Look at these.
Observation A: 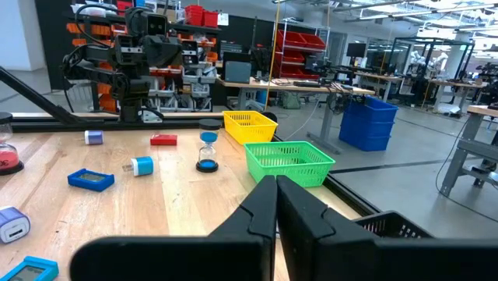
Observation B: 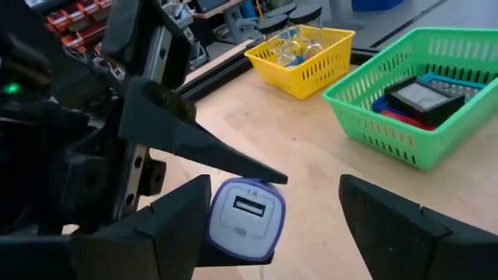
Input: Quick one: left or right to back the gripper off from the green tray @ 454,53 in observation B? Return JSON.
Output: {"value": "left"}
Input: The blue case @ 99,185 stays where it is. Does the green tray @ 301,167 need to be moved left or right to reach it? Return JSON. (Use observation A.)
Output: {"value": "left"}
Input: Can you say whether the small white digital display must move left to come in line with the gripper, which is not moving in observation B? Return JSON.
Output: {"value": true}
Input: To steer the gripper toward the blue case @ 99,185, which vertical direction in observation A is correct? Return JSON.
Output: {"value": "down"}
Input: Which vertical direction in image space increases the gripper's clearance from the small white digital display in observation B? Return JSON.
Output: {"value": "down"}
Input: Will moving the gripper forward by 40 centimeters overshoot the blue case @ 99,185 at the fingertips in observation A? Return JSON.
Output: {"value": true}
